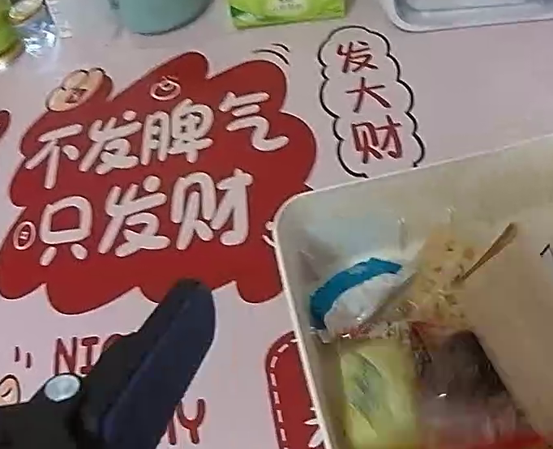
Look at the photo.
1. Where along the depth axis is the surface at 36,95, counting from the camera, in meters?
0.550 meters
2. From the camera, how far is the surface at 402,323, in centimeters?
29.1 centimeters
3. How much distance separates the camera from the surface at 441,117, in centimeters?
42.8 centimeters
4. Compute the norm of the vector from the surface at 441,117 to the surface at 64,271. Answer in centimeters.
36.6 centimeters
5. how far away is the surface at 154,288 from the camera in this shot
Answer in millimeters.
388 millimeters
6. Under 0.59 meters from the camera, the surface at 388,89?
yes
